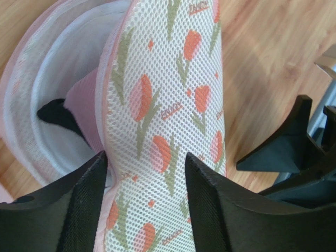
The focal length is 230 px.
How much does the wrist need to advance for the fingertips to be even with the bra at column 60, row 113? 0.024 m
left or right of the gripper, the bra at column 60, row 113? Left
